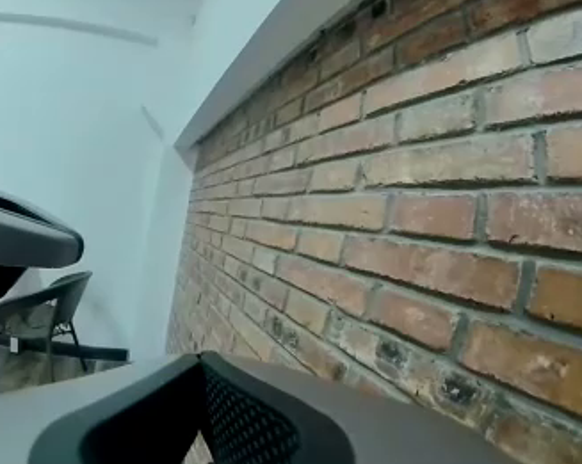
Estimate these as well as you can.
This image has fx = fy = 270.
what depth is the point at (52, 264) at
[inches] 4.8 in
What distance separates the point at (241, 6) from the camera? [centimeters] 58.4 cm
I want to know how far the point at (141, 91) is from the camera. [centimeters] 132.8 cm
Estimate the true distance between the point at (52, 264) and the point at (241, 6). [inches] 30.6 in
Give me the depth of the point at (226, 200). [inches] 35.9 in
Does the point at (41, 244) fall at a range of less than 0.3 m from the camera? Yes
